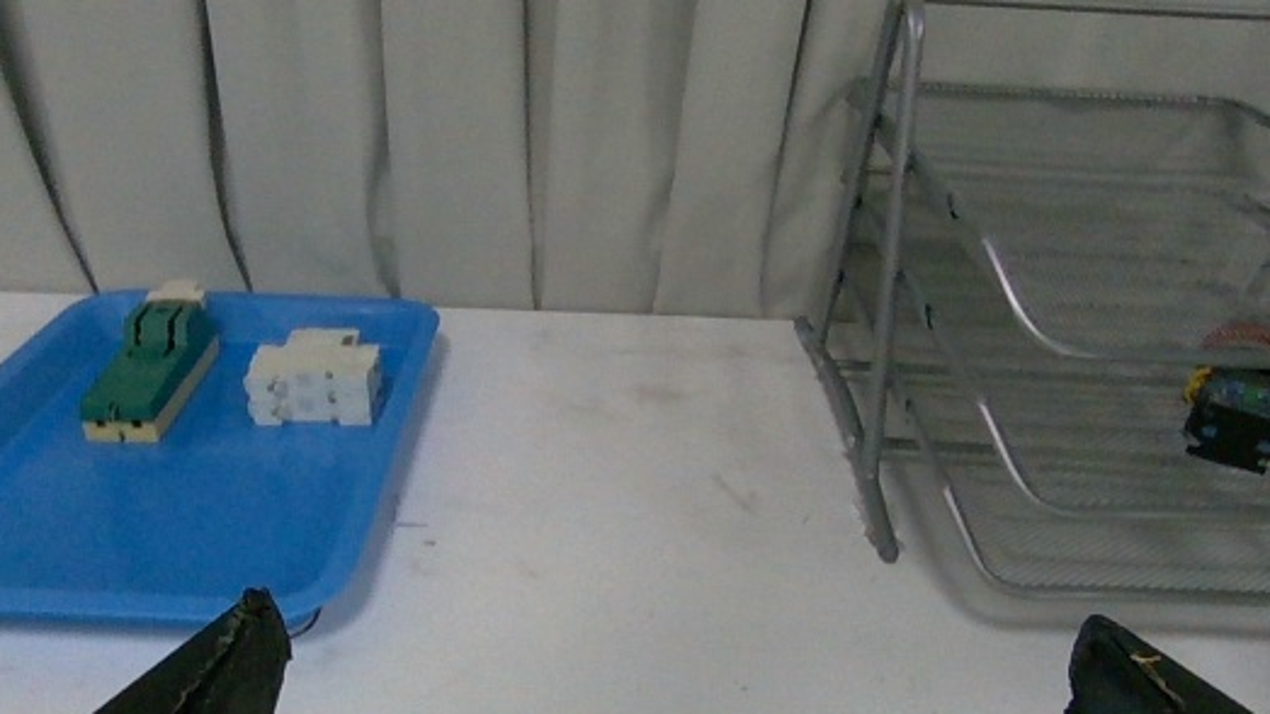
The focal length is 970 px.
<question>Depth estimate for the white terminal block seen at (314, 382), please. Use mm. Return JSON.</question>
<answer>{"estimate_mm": 594}</answer>
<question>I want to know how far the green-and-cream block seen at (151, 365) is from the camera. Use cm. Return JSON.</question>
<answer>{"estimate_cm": 60.4}</answer>
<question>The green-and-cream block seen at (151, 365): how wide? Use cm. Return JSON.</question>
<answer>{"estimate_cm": 5.1}</answer>
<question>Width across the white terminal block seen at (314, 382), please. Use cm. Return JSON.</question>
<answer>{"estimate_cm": 8.1}</answer>
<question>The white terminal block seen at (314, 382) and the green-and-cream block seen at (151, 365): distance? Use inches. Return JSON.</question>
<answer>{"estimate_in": 4.2}</answer>
